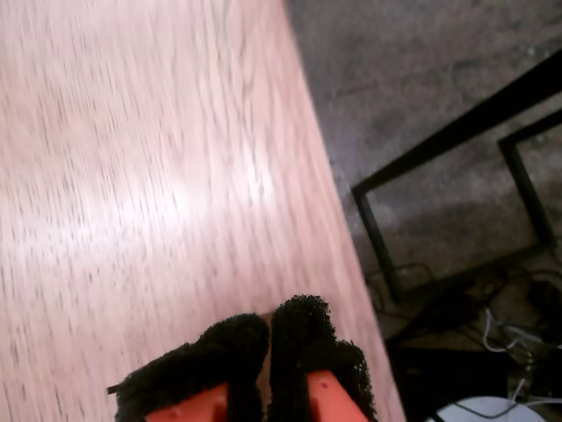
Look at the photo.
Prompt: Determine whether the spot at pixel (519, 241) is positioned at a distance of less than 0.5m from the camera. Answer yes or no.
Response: No.

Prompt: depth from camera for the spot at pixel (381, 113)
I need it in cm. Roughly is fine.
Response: Around 69cm.

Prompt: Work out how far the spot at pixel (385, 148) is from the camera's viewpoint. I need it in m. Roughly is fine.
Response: The spot at pixel (385, 148) sits about 0.69m away.

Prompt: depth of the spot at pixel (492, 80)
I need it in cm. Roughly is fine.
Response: It's about 70cm away.

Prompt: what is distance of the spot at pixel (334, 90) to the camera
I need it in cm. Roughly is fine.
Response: 69cm.

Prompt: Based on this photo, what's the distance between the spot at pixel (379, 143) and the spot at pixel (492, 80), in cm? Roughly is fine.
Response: Best guess: 31cm.

